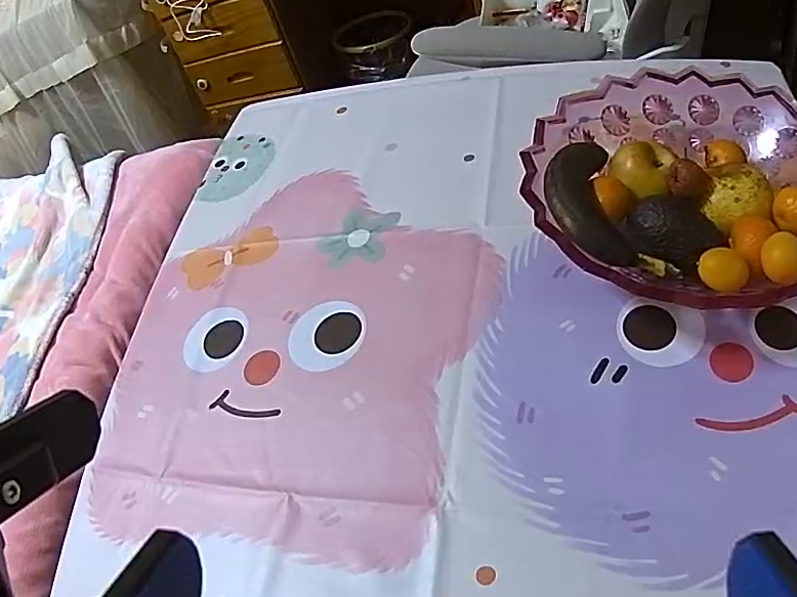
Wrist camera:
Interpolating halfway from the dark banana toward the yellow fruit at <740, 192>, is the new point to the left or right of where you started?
right

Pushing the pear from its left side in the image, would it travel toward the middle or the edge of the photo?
the edge

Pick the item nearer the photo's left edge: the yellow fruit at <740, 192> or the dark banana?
the dark banana

